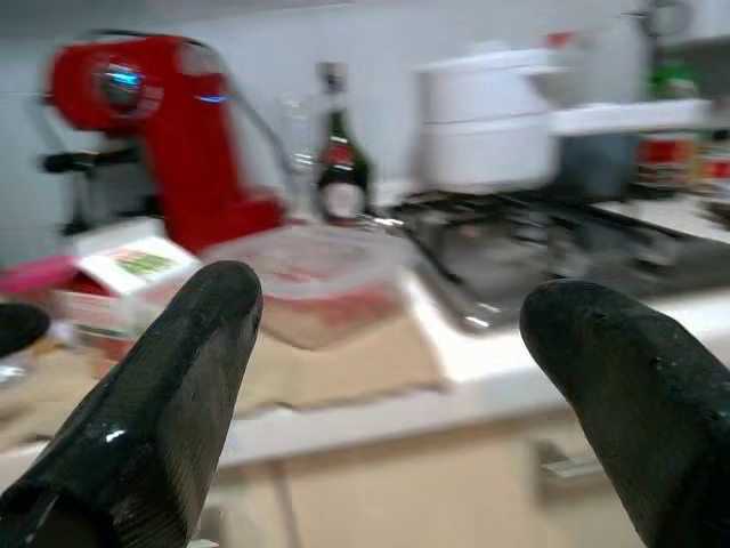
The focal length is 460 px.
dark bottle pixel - (339,170)
